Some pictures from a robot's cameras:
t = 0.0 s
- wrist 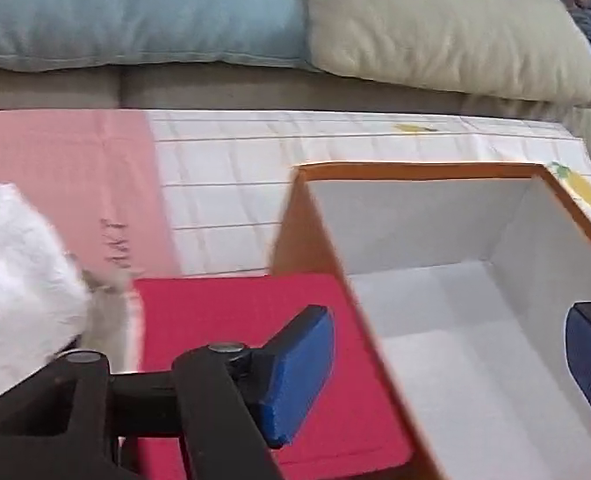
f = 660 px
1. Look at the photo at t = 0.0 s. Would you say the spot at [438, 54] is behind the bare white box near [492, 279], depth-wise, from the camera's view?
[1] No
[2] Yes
[2] Yes
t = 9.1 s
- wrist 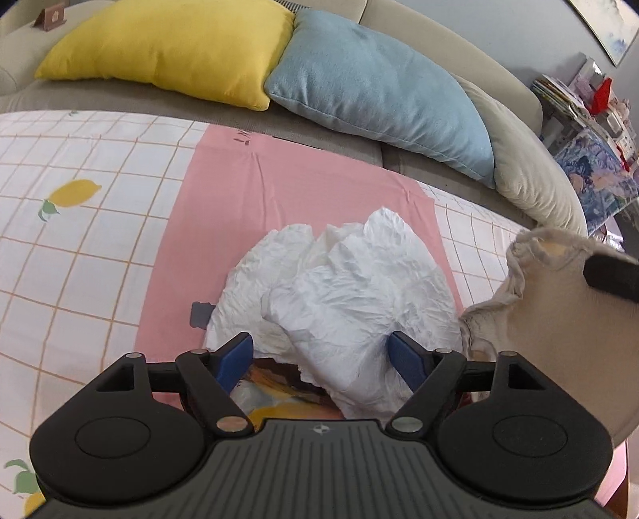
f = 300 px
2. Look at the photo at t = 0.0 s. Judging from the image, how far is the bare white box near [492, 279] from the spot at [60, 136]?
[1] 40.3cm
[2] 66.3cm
[1] 40.3cm
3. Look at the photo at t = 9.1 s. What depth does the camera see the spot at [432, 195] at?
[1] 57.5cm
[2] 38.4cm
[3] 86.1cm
[2] 38.4cm
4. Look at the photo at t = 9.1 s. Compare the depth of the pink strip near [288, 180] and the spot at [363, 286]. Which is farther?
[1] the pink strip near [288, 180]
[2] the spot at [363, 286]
[1] the pink strip near [288, 180]
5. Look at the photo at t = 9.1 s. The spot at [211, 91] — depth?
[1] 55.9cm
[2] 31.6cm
[2] 31.6cm
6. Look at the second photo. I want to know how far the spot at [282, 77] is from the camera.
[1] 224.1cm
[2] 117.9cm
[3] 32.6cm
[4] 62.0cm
[3] 32.6cm
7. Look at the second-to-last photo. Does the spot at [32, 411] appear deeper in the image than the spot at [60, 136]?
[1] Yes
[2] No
[2] No
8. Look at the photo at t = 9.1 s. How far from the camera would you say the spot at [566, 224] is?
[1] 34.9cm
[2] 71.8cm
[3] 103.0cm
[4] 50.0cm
[4] 50.0cm
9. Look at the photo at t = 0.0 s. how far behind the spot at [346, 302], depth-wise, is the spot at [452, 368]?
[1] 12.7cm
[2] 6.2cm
[1] 12.7cm
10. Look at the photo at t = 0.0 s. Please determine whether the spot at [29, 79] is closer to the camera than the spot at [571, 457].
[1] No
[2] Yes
[1] No
